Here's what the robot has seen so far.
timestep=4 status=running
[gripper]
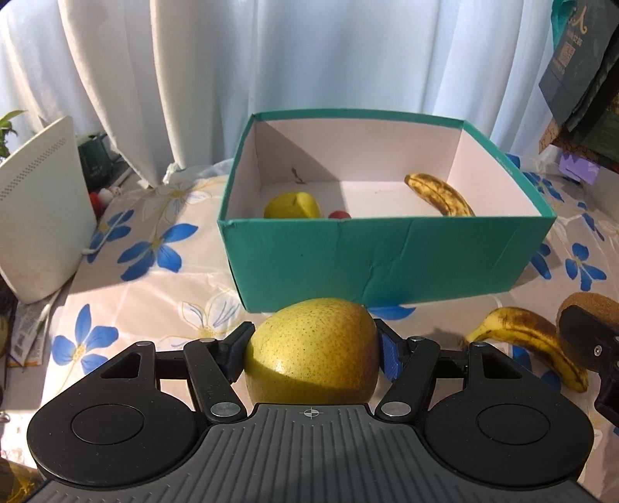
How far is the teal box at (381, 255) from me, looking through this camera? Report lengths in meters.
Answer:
roughly 0.205 m
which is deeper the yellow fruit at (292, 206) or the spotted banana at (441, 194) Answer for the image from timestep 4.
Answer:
the spotted banana
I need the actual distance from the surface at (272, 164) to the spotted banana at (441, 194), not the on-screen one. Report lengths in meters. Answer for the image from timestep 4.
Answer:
roughly 0.223 m
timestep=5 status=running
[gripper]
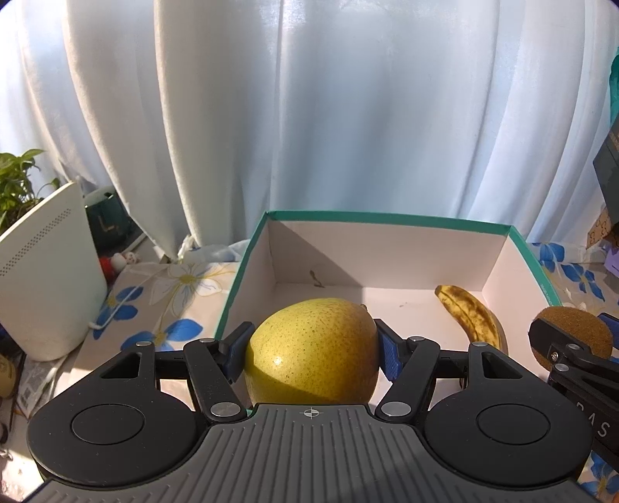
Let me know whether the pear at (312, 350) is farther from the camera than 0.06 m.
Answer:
yes
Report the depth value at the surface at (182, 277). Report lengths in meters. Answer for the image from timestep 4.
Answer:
roughly 0.285 m
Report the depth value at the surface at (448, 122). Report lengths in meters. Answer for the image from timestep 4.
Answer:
roughly 0.326 m
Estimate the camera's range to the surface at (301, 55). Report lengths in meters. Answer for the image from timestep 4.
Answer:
roughly 0.367 m
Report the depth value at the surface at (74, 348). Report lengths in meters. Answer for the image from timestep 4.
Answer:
roughly 0.220 m
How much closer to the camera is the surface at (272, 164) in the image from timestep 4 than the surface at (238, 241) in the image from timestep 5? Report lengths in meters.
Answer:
0.104 m
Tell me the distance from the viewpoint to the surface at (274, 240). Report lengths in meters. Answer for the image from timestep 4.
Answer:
roughly 0.189 m
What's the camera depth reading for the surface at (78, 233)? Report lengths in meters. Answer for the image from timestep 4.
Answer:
roughly 0.303 m
